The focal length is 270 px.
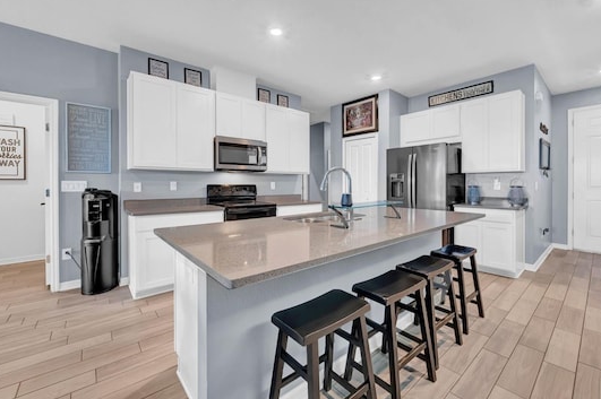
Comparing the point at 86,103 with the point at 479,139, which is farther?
the point at 479,139

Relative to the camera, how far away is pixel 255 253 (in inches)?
41.6

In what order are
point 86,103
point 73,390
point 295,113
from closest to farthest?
point 73,390 → point 86,103 → point 295,113

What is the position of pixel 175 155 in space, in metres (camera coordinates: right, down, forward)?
(-1.44, -0.52, 3.14)

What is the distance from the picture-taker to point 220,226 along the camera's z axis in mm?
1737

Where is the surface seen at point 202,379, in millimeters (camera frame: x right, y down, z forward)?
(-416, 755, 1191)

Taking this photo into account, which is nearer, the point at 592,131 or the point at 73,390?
the point at 73,390

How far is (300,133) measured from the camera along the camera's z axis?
170 inches

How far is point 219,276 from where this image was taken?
816 millimetres

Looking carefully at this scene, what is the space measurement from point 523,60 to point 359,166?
2.61m

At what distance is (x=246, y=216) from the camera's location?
3244 millimetres

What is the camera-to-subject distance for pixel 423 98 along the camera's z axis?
460 cm

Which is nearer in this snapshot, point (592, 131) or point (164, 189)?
point (164, 189)

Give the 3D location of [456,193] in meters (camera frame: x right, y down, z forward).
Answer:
(2.27, -0.09, 3.98)

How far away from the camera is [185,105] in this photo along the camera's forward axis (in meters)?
3.15

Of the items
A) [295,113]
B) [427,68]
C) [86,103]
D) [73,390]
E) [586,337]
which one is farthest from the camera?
[295,113]

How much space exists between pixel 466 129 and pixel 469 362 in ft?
10.3

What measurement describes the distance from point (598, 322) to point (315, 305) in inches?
104

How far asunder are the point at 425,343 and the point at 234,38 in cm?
311

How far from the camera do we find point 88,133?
3.03 m

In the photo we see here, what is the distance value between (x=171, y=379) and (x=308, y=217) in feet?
4.31

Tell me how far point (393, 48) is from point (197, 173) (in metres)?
2.82

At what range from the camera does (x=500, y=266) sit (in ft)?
11.1
